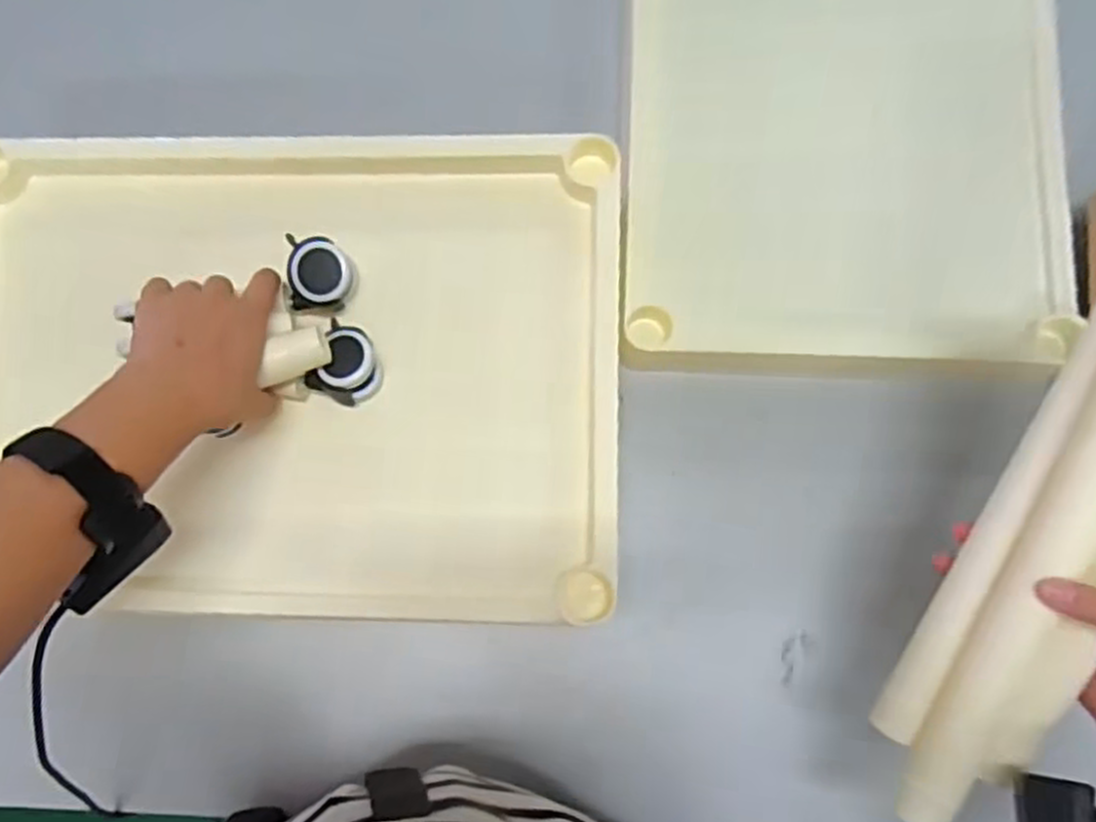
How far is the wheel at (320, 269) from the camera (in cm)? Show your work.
Edge pixels: (319, 236), (319, 311)
Physical size ≈ 5.2 cm
Apparent size = 311 - 236 = 75 px
Focal length ≈ 780 px
Depth = focal length · physical size / apparent size = 780 · 5.2 / 75 = 54.1 cm
